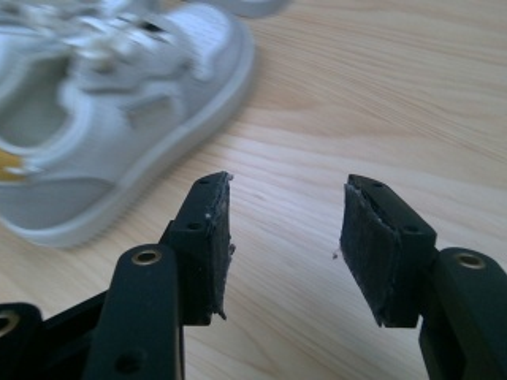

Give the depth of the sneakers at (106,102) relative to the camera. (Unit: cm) ~14.8 centimeters
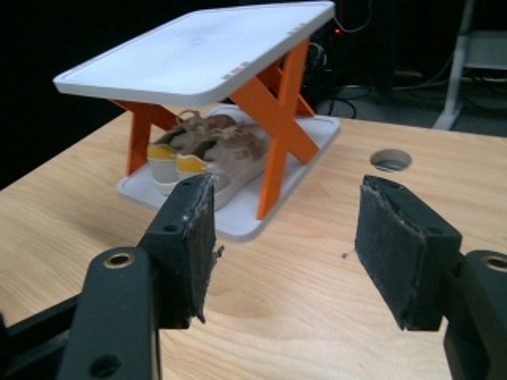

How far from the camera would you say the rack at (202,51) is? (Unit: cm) ~36.8 centimeters
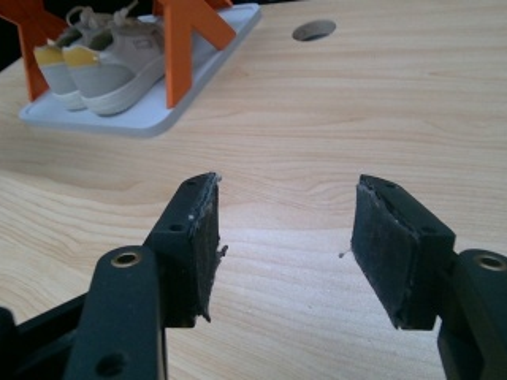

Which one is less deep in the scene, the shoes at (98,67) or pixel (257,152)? pixel (257,152)
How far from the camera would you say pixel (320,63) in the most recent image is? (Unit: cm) ~33.5 centimeters
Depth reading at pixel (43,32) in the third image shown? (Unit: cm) ~44.1 centimeters
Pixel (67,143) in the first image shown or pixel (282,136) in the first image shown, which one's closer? pixel (67,143) in the first image shown
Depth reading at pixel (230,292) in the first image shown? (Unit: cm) ~14.8 centimeters
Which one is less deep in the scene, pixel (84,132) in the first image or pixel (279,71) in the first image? pixel (84,132) in the first image
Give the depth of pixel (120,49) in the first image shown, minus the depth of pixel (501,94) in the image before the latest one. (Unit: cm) -153.1 centimeters
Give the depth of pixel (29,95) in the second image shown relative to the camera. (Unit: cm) ~91.7 centimeters
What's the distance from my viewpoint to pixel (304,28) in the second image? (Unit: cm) ~36.2 centimeters
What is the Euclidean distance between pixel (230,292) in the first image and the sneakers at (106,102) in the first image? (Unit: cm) ~9.7 centimeters
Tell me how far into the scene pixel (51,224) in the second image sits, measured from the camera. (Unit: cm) ~47.0 centimeters
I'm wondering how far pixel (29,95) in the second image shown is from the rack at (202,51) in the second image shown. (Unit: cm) ~77.6 centimeters
